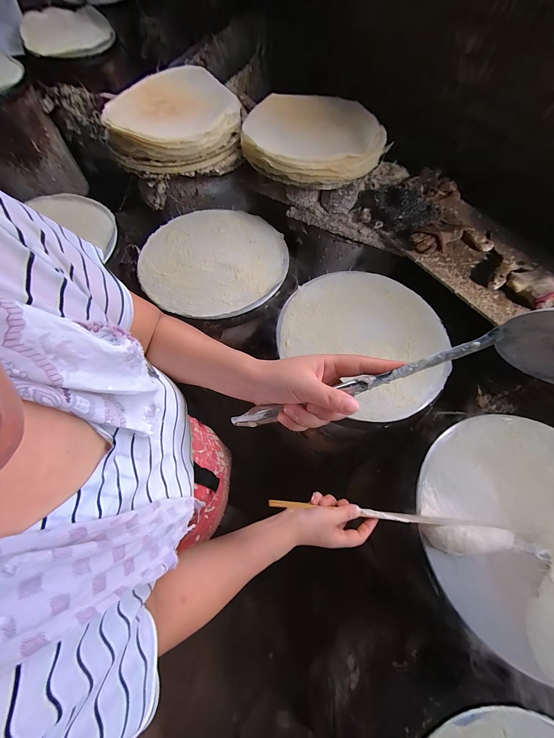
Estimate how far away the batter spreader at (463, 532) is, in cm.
42.8
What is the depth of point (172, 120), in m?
0.725
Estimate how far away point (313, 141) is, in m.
0.692
